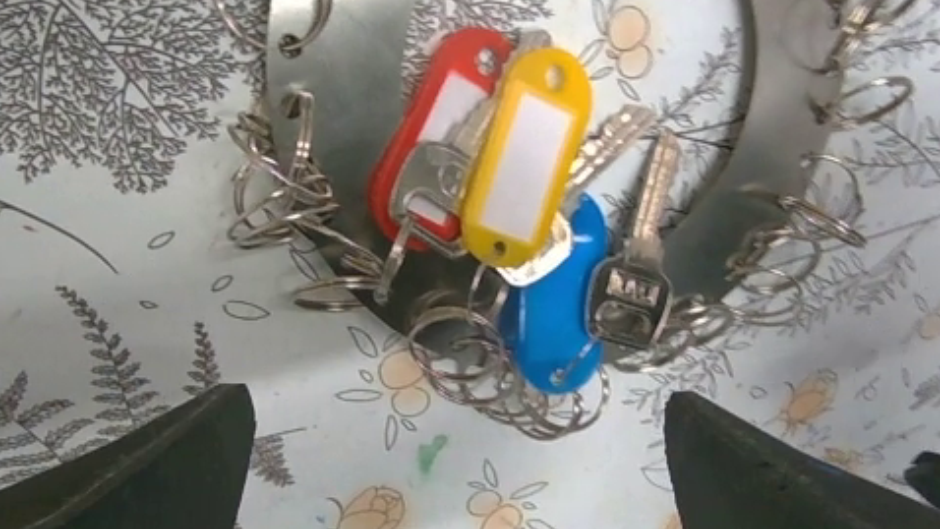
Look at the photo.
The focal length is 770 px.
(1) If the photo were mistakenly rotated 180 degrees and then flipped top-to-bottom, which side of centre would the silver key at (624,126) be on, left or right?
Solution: left
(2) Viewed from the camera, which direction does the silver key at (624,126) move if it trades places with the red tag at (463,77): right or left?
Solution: left
